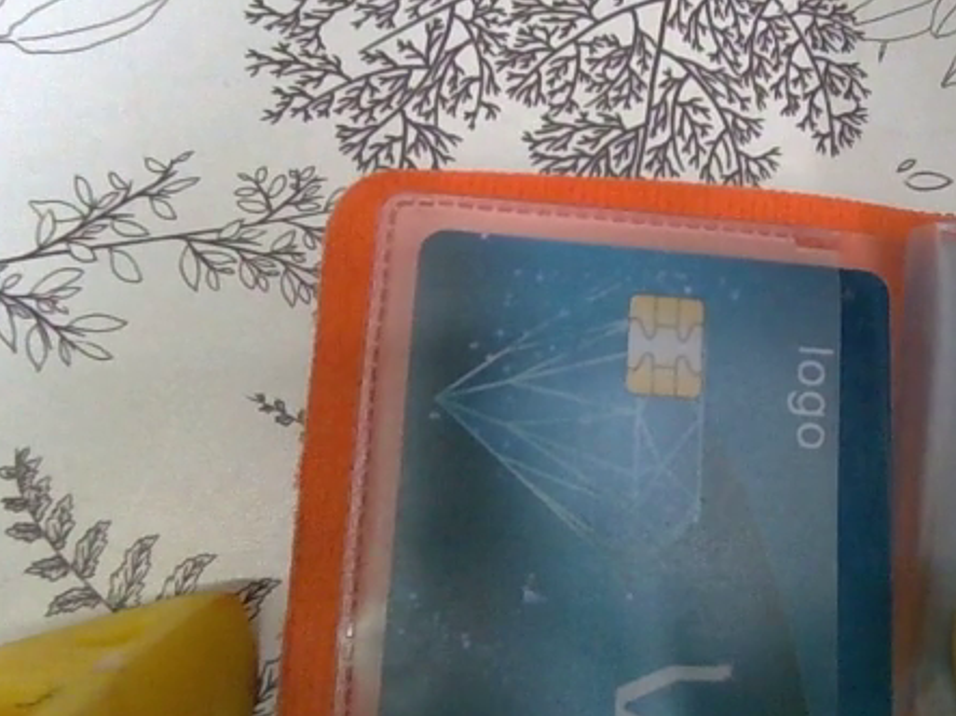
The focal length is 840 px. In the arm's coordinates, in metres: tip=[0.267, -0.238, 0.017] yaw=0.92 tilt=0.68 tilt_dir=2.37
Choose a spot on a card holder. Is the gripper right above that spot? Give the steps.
Card holder: at (326, 510)
Where the gripper would land: (599, 623)
Offset right in the picture ≈ -0.028 m
Offset up in the picture ≈ 0.012 m
Picture right, in the arm's axes = (cos(yaw), sin(yaw)) = (cos(0.92), sin(0.92)) = (0.606, 0.796)
Picture up, in the arm's axes = (-sin(yaw), cos(yaw)) = (-0.796, 0.606)
Move = offset right × picture right + offset up × picture up = -0.028 × (0.606, 0.796) + 0.012 × (-0.796, 0.606) = (-0.027, -0.015) m
New position = tip + move = (0.267, -0.238) + (-0.027, -0.015) = (0.240, -0.253) m
Length of the move = √((-0.027)² + (-0.015)²) = 0.031 m
Lined up (within 0.02 m)? 0.031 ≥ 0.02, so no
